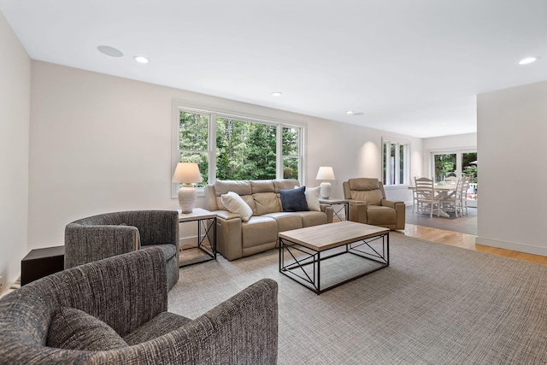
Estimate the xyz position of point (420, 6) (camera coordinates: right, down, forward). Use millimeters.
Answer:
(1109, -1324, 1780)

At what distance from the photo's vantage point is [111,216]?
7.26 ft

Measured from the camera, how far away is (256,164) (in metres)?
4.51

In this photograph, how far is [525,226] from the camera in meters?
3.32

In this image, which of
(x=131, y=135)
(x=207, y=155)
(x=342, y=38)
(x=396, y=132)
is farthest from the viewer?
(x=396, y=132)

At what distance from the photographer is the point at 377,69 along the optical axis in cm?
288

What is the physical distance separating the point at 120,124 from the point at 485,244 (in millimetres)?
5539

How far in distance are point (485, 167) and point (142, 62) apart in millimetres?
5002

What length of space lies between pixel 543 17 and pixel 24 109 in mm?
4800

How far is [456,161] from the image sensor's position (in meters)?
7.71

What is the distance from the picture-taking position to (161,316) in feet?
3.68

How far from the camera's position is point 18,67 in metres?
2.27

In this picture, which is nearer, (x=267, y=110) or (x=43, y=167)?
(x=43, y=167)

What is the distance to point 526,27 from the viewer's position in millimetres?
2037

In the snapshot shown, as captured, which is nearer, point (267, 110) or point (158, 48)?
point (158, 48)

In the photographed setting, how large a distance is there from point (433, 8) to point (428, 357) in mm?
2425

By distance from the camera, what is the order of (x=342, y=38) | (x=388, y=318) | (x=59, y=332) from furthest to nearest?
(x=342, y=38)
(x=388, y=318)
(x=59, y=332)

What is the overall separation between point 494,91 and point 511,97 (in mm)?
237

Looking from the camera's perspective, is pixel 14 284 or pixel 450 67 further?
pixel 450 67

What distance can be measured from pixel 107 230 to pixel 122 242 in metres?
0.15

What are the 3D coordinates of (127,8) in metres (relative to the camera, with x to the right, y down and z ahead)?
(-1.12, -1.34, 1.82)

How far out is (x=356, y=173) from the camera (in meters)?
6.16

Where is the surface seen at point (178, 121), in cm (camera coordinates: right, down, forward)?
(-143, -91, 355)
